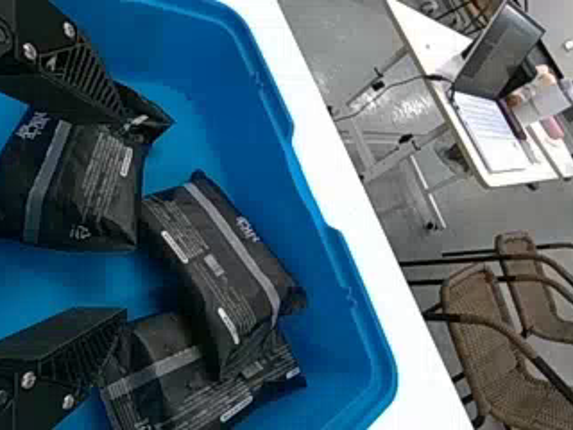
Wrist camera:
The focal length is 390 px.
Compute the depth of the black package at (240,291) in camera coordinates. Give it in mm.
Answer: 240 millimetres
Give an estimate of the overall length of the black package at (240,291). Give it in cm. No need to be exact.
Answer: 11 centimetres
